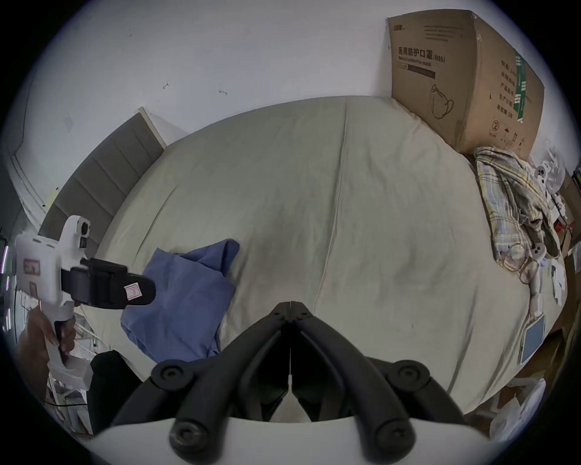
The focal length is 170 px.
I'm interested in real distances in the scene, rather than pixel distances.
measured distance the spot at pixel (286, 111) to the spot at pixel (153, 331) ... 86.1 cm
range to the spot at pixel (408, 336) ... 15.7 cm
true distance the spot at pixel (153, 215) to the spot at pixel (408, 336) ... 65.4 cm
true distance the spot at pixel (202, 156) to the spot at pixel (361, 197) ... 57.9 cm
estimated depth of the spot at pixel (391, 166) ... 32.3 cm
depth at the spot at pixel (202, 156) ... 55.6 cm
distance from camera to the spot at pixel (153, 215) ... 41.8 cm
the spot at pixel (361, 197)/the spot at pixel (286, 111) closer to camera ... the spot at pixel (361, 197)
